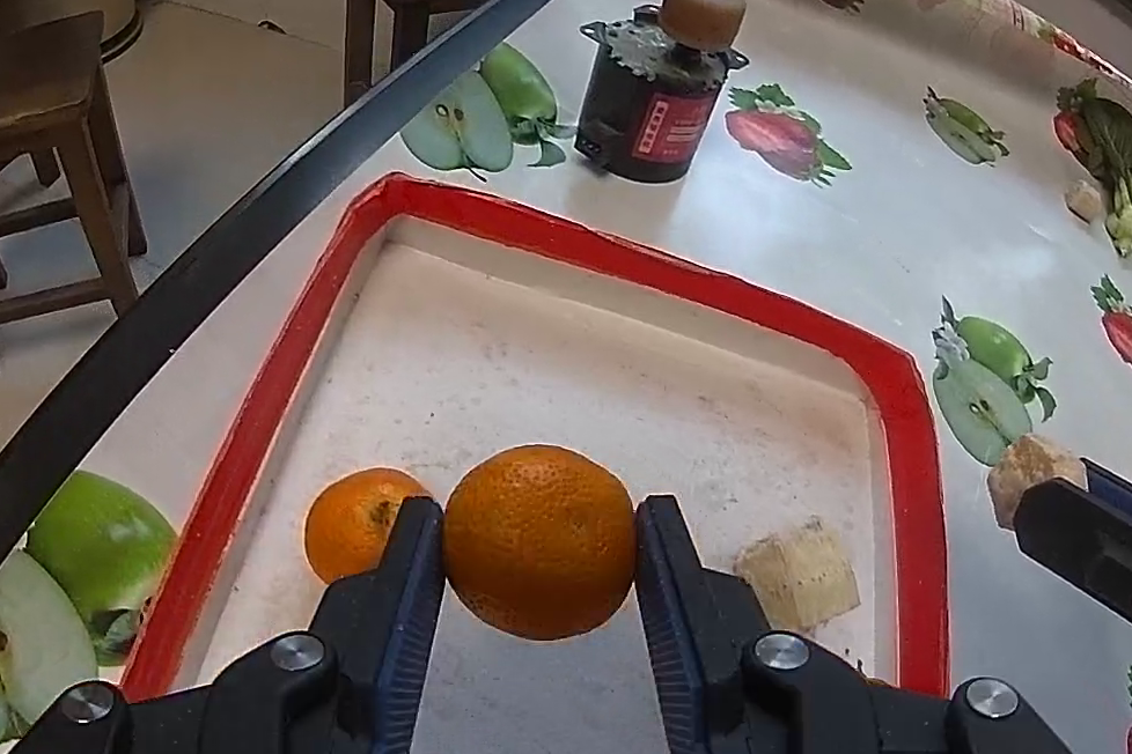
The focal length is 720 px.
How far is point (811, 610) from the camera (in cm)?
16.9
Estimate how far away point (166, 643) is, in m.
0.138
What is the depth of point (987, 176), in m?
0.405
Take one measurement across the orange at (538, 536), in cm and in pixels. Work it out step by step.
Actual size ~ 3.3 cm
Endpoints: (538, 445), (538, 638)
Size in the image = 638 - 445 = 193 px
